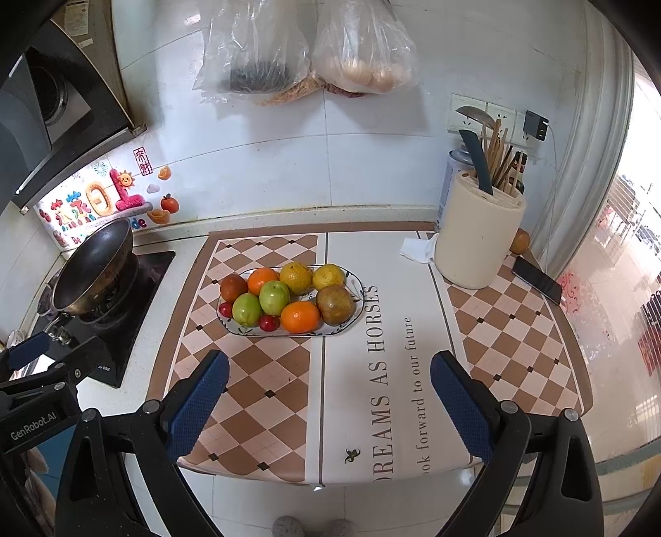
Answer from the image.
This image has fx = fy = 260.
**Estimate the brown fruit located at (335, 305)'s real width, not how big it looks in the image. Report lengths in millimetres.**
57 mm

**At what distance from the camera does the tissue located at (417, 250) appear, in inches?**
21.5 in

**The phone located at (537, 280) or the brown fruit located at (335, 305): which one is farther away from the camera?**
the phone

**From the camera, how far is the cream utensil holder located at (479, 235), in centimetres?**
38.5 cm

